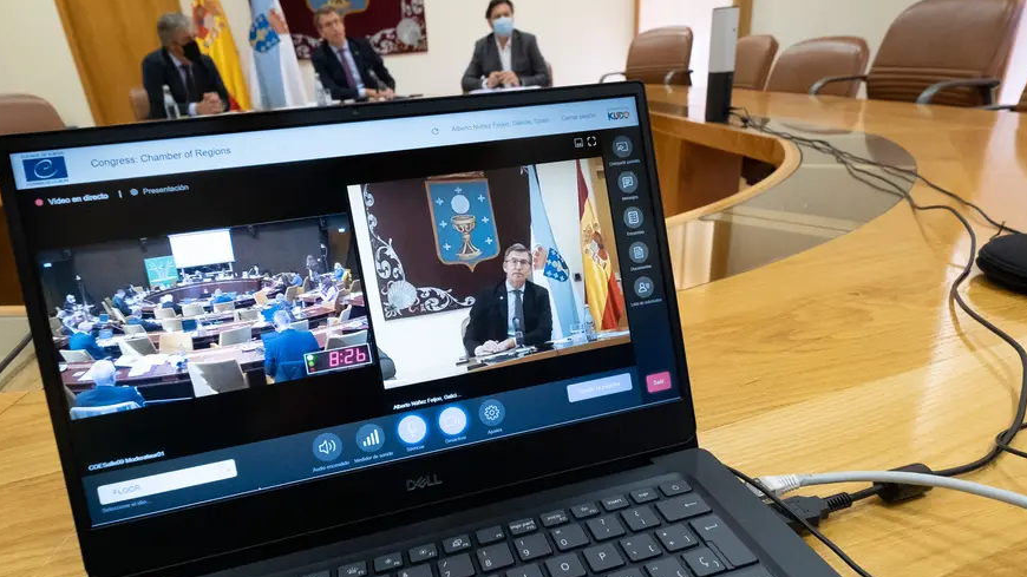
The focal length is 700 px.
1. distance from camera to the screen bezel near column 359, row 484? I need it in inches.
13.7 in.
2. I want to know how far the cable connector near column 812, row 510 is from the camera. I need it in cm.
35.5 cm.
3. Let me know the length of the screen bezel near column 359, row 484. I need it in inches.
12.3 in.
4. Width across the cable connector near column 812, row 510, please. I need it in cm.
1.7 cm.
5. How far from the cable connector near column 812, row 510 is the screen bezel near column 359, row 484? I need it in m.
0.231 m.
